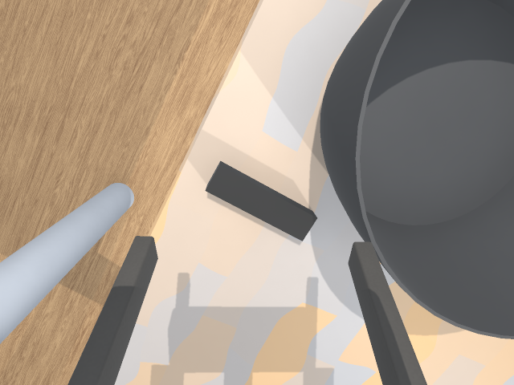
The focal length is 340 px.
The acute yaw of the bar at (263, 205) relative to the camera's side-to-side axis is 30 deg.
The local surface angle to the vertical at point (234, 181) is 90 deg.
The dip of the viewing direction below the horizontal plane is 74 deg.
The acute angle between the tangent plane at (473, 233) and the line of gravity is 11 deg.
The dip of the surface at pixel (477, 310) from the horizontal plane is 87 deg.
